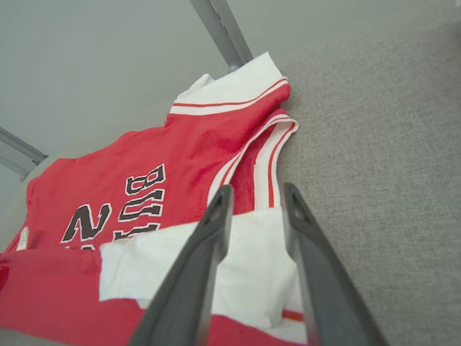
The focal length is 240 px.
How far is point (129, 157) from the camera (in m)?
0.301
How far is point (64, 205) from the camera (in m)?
0.315
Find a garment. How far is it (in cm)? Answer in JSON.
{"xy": [111, 195], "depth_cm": 27.1}
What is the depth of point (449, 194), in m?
0.127
